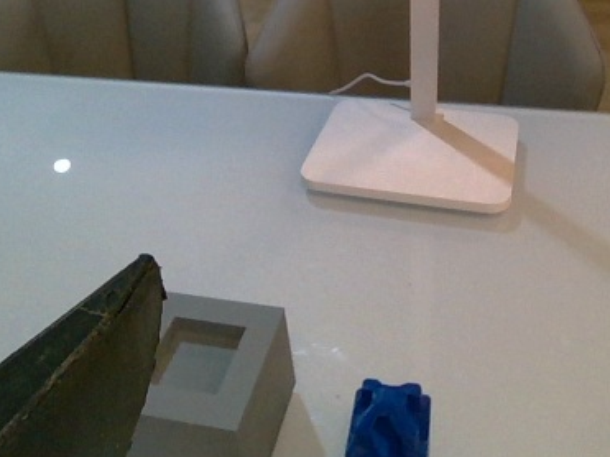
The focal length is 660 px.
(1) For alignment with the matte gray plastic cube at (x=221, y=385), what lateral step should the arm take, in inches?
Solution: left by 4.0 inches
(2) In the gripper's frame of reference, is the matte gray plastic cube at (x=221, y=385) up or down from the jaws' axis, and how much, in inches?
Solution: down by 9.9 inches
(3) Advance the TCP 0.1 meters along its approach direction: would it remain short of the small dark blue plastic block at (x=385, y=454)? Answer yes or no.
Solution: yes
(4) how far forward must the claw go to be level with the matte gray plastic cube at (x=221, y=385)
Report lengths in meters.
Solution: about 0.185 meters
